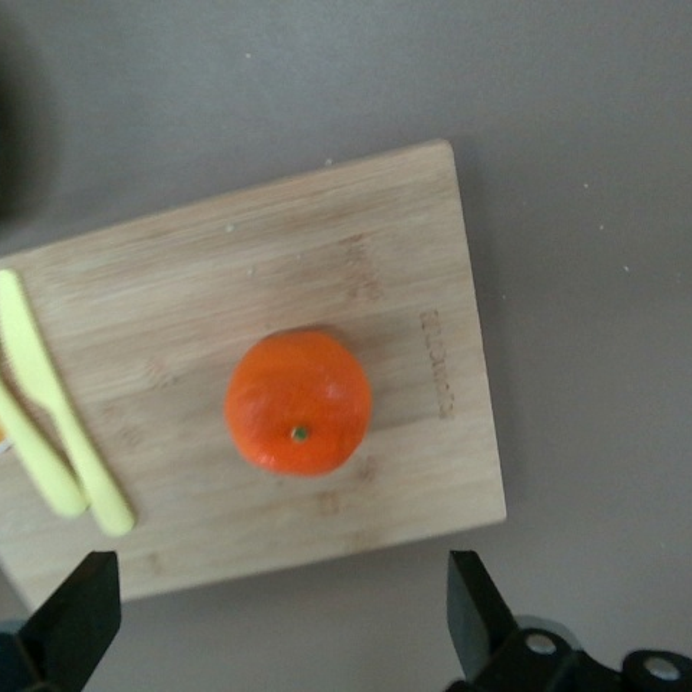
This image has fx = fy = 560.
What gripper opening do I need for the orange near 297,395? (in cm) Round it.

7 cm

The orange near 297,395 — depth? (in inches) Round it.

10 in

